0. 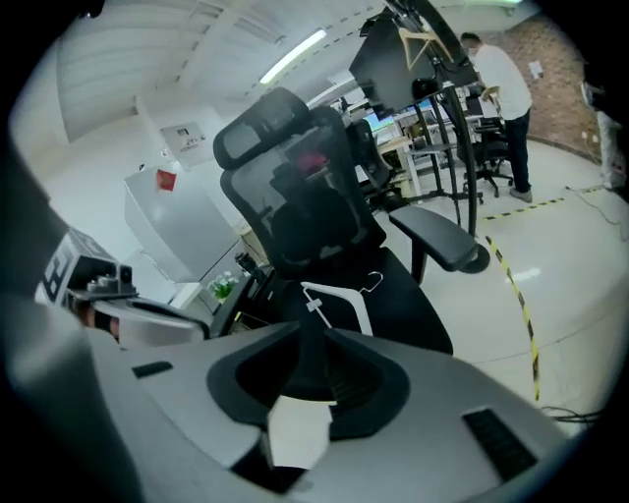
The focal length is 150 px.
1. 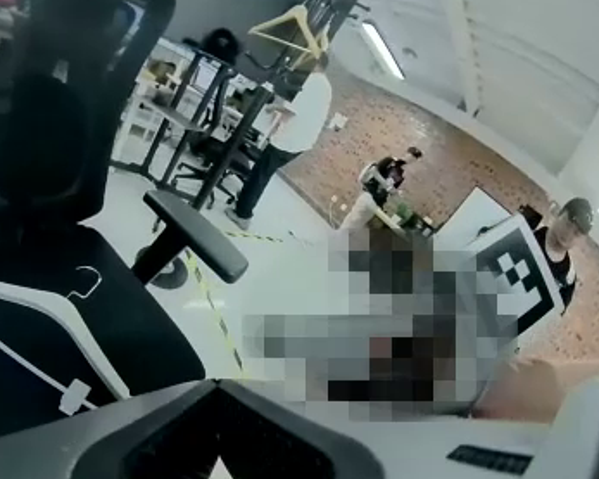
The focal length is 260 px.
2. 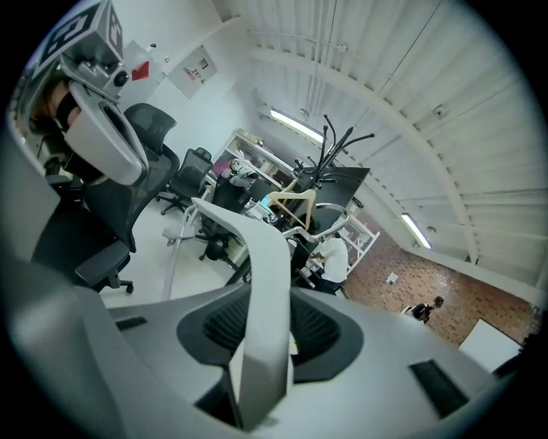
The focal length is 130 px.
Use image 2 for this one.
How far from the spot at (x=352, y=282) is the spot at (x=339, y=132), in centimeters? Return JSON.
{"answer_cm": 455.3}
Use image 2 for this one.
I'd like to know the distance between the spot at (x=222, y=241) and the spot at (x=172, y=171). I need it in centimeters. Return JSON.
{"answer_cm": 133.2}
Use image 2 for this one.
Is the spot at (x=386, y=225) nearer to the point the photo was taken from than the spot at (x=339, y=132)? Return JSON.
{"answer": false}
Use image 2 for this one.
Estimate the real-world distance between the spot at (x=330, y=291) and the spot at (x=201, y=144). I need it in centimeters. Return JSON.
{"answer_cm": 320.6}
